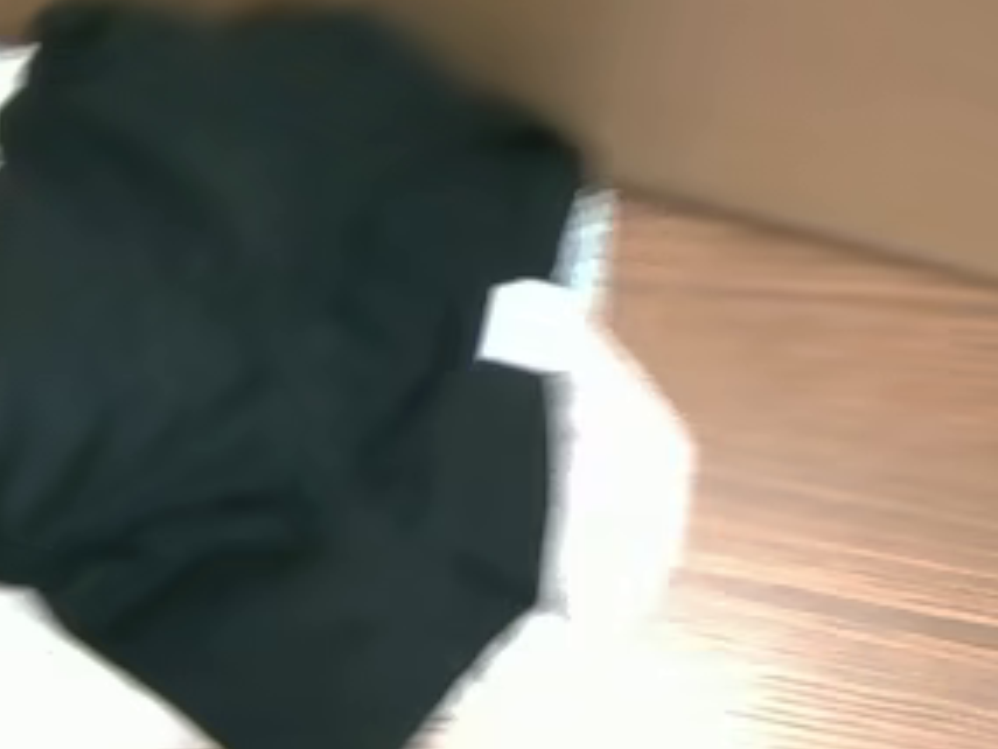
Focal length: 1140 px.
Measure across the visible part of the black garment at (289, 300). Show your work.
Actual size ≈ 23.3 cm
Endpoints: (136, 672), (398, 38)
Size in pixels = √((398 − 136)² + (672 − 38)²) = 686 px
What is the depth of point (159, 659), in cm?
33.3
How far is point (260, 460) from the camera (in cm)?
34.6
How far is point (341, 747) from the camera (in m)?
0.335
